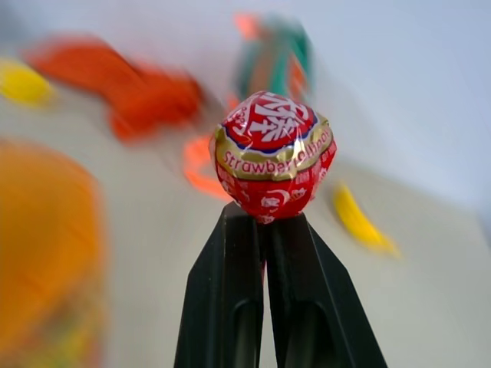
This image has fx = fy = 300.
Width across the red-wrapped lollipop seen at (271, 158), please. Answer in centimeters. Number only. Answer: 2.7
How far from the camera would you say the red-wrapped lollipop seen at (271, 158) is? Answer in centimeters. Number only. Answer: 6.5
